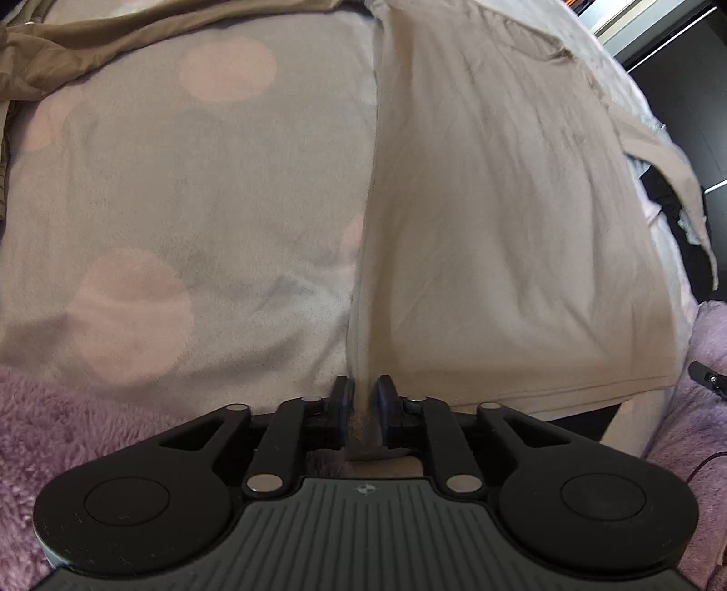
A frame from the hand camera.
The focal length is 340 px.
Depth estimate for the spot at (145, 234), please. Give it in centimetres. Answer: About 14.6 centimetres
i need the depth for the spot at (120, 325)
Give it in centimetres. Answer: About 13.4 centimetres
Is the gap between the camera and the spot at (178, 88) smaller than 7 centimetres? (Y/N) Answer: N
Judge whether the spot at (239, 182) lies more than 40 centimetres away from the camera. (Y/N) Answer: N
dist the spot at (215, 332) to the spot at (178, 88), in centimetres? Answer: About 16.5 centimetres
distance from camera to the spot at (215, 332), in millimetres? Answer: About 151 millimetres
